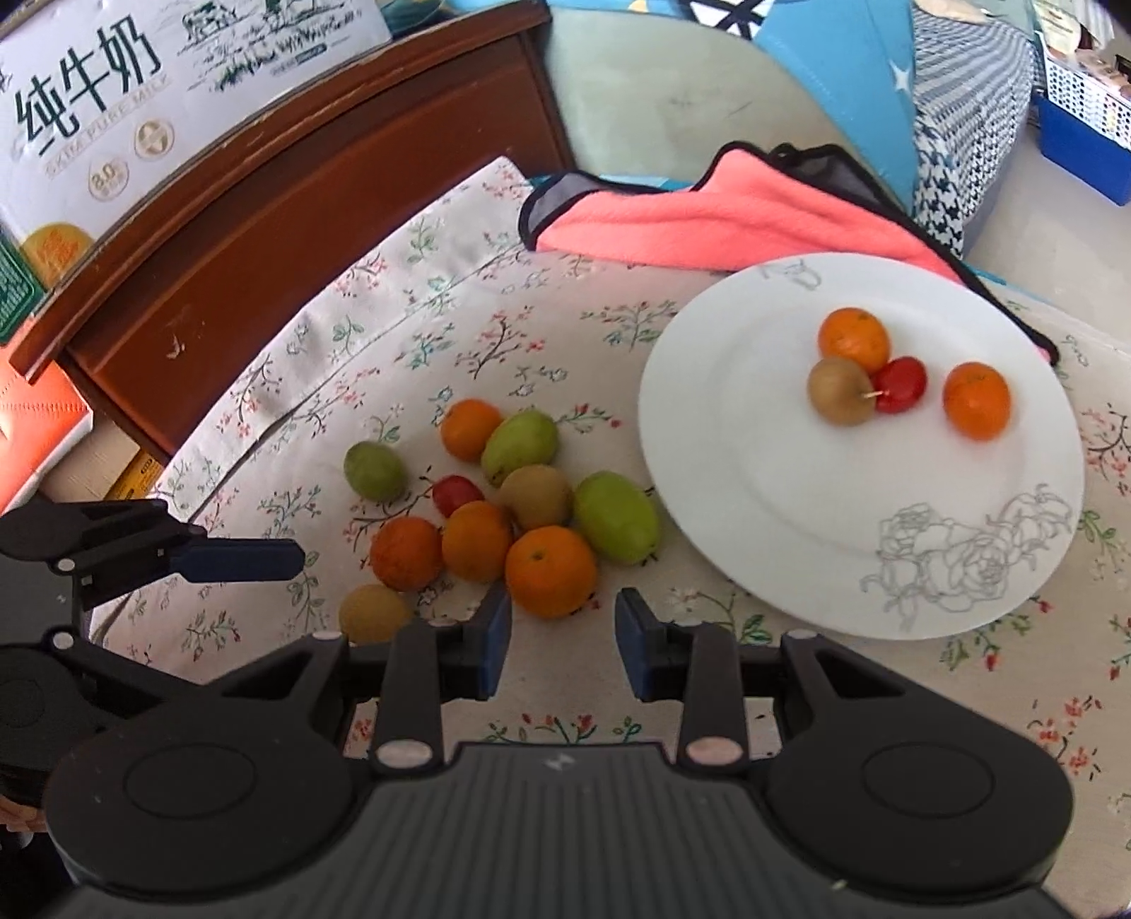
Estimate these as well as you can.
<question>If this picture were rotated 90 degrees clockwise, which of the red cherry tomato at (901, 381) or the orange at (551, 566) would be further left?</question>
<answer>the orange</answer>
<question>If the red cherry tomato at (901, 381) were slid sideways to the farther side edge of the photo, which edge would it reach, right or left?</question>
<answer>left</answer>
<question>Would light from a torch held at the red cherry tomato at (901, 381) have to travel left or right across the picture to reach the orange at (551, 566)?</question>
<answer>left</answer>
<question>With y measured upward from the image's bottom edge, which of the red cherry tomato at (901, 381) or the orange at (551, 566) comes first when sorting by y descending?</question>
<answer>the red cherry tomato</answer>
